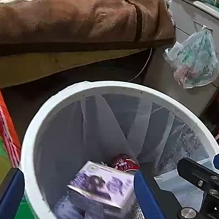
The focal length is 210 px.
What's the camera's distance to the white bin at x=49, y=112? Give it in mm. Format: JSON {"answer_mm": 232}
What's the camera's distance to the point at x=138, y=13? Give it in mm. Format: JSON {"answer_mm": 842}
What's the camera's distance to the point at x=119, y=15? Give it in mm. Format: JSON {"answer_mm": 783}
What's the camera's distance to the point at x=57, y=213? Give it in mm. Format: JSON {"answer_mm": 228}
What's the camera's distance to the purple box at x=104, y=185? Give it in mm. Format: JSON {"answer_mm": 229}
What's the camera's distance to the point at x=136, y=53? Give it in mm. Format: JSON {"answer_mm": 1000}
